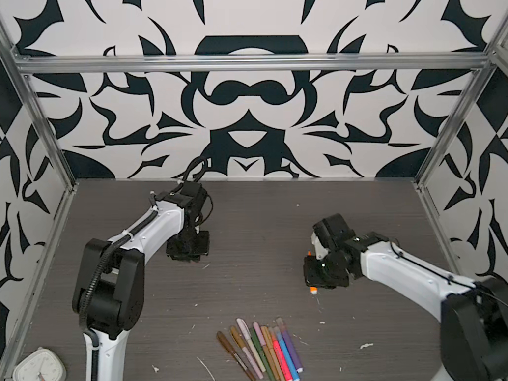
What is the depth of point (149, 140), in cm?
114.9
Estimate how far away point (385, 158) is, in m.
1.22
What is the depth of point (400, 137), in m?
1.16
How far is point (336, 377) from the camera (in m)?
0.83
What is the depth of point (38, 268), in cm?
108.3
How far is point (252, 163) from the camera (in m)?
1.23
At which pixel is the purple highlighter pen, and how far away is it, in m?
(282, 327), 0.898 m
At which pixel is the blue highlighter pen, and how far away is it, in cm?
(296, 379), 82.4 cm
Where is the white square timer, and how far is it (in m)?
(40, 375), 0.808 m
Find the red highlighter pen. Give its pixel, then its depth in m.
(274, 338), 0.882 m
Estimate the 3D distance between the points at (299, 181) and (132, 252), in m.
0.82
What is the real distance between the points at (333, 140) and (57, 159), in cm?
86.9
